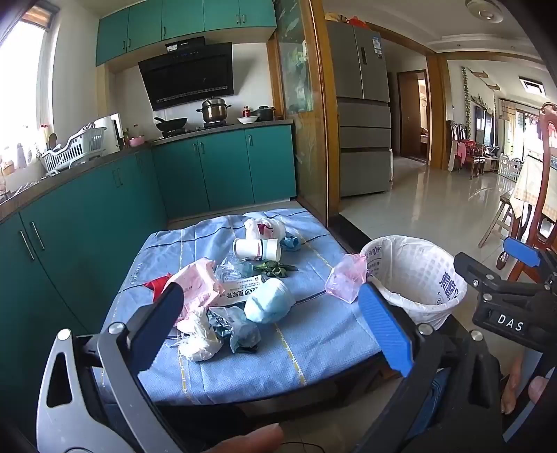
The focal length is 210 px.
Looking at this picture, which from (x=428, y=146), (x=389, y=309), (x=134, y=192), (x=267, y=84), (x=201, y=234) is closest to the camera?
(x=389, y=309)

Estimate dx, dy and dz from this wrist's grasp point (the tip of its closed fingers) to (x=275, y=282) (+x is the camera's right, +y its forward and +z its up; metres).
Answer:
(0.009, 0.182, -0.052)

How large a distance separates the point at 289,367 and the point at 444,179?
370.7 centimetres

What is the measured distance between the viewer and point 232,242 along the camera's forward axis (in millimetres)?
559

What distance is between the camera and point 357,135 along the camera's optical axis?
5.790ft

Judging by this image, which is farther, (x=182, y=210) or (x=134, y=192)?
(x=182, y=210)

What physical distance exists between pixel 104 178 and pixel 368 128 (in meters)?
2.119

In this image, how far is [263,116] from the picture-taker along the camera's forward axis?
1832 mm

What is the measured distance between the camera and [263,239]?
0.446m

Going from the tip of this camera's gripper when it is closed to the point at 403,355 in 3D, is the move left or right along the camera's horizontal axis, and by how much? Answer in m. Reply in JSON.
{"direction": "right", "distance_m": 0.053}

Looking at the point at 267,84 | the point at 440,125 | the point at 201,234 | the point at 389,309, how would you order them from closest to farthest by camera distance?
the point at 389,309 < the point at 201,234 < the point at 267,84 < the point at 440,125

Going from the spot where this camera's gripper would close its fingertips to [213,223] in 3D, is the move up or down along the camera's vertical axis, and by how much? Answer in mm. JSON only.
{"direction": "up", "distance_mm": 37}

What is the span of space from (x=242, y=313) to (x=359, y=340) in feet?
0.586

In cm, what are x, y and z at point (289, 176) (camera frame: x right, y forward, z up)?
(18.8, 199.0, 45.4)

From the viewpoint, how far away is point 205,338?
0.253 metres

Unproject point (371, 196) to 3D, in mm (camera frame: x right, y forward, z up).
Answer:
(1075, 2074, 297)

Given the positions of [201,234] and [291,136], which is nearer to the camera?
[201,234]

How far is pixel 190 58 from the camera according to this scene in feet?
4.698

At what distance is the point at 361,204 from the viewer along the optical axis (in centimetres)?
189.5

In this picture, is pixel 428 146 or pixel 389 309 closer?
pixel 389 309

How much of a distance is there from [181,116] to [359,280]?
7.501 ft

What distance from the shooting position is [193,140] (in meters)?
1.651

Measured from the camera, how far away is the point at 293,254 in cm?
48.2

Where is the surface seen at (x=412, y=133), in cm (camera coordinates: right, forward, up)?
(334.0, 388.6, 213.3)

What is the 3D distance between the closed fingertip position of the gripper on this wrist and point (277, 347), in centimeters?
20.3

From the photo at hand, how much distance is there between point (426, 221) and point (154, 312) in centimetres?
202.1

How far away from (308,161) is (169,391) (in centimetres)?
170.0
